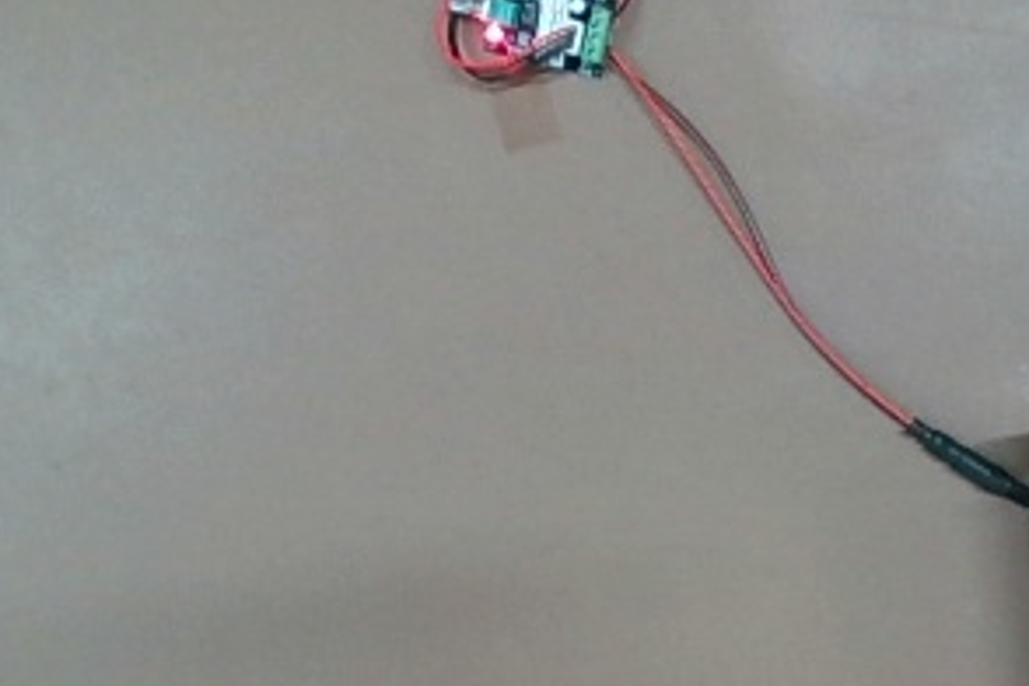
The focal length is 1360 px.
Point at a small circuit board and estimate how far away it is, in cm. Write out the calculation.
Pixel: (547, 12)
Endpoints: (484, 5), (611, 33)
Apparent size = √((611 − 484)² + (33 − 5)²) = 130 px
Physical size ≈ 5.1 cm
Depth = focal length × physical size / apparent size = 1360 × 5.1 / 130 = 53.4 cm
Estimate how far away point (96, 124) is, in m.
0.56
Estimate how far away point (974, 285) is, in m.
0.55
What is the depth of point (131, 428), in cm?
57.8
